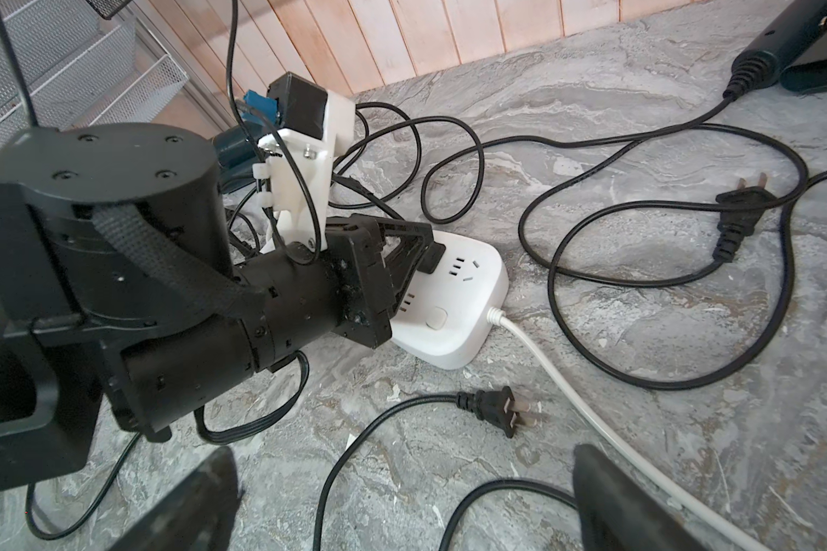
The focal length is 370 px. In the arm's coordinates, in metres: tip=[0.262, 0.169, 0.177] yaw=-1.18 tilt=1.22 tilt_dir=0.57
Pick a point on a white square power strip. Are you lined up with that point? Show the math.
White square power strip: pixel (441, 327)
Spot straight below the gripper: (539, 540)
Gap right in the picture: about -0.038 m
Gap up in the picture: about 0.120 m
Picture right, in the arm's axes = (cos(yaw), sin(yaw)) = (cos(-1.18), sin(-1.18)) = (0.381, -0.925)
Picture up, in the arm's axes = (-sin(yaw), cos(yaw)) = (0.925, 0.381)
Move = gap right * picture right + gap up * picture up = -0.038 * (0.381, -0.925) + 0.120 * (0.925, 0.381) = (0.097, 0.081) m
New position = tip + move = (0.262, 0.169) + (0.097, 0.081) = (0.359, 0.250) m
Distance to move = sqrt(0.097^2 + 0.081^2) = 0.126 m
Lined up (within 0.02 m)? 0.126 >= 0.02, so no
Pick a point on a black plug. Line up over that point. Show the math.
Black plug: pixel (737, 224)
Spot straight below the gripper: (539, 540)
Gap right in the picture: about 0.165 m
Gap up in the picture: about 0.152 m
Picture right, in the arm's axes = (cos(yaw), sin(yaw)) = (cos(-1.18), sin(-1.18)) = (0.381, -0.925)
Picture up, in the arm's axes = (-sin(yaw), cos(yaw)) = (0.925, 0.381)
Move = gap right * picture right + gap up * picture up = 0.165 * (0.381, -0.925) + 0.152 * (0.925, 0.381) = (0.203, -0.095) m
New position = tip + move = (0.262, 0.169) + (0.203, -0.095) = (0.465, 0.074) m
Distance to move = sqrt(0.203^2 + (-0.095)^2) = 0.224 m
Lined up before the move (within 0.02 m)? 0.224 >= 0.02, so no
